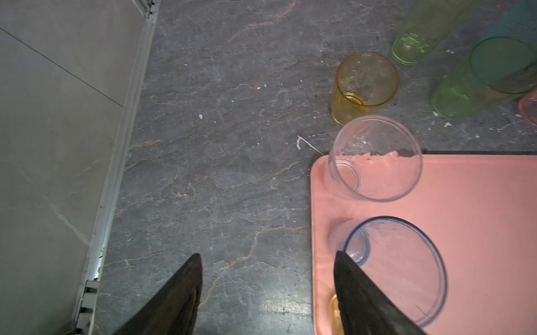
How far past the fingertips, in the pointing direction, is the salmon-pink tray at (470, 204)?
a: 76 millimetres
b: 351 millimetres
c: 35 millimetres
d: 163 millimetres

d

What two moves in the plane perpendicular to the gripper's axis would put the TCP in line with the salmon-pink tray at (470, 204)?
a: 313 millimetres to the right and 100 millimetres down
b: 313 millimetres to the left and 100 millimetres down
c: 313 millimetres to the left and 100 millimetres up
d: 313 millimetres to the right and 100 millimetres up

a

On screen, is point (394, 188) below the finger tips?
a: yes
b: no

b

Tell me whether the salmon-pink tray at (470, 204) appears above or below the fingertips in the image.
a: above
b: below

a

